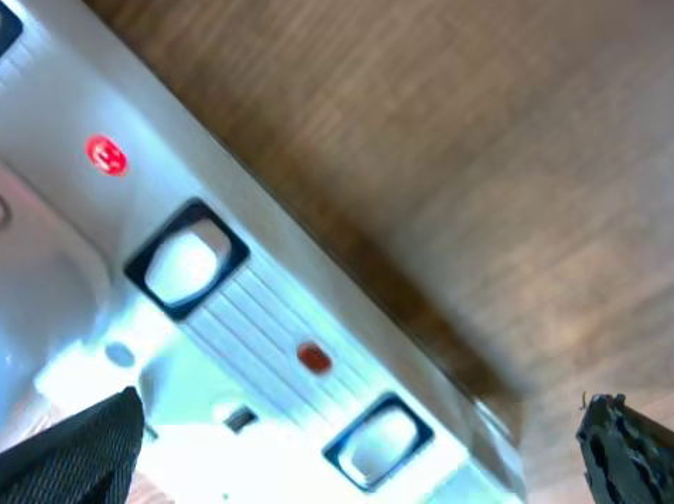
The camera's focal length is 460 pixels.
The separation between the fingertips and the strip seen at (212, 307) measures 0.038 metres.
